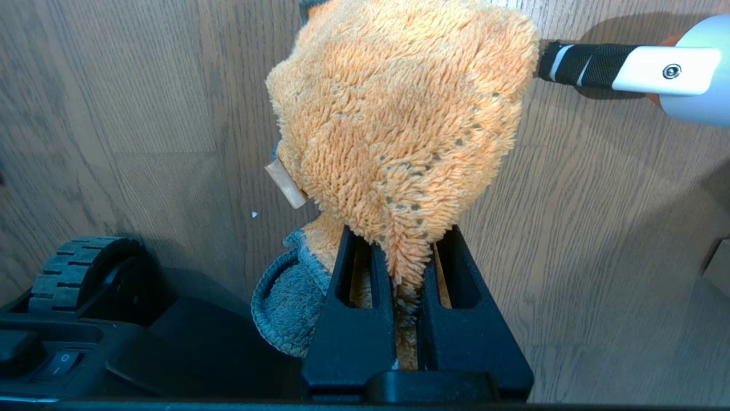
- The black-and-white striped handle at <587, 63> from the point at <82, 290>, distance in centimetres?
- about 52.3 centimetres
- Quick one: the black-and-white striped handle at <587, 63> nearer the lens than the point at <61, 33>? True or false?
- true
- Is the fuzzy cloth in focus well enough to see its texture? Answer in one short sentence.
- Yes, the cloth is sharp enough that its tufted texture is easy to see.
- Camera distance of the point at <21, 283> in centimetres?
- about 51.9 centimetres
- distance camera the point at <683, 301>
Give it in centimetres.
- about 50.0 centimetres
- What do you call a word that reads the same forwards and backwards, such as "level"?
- A palindrome
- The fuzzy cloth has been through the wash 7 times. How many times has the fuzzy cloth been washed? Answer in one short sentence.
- The fuzzy cloth has been washed 7 times.
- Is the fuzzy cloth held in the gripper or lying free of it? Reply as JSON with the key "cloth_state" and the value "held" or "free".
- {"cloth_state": "held"}
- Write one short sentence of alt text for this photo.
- A black gripper pinches a fuzzy orange cloth with a blue side above a wood-look floor.
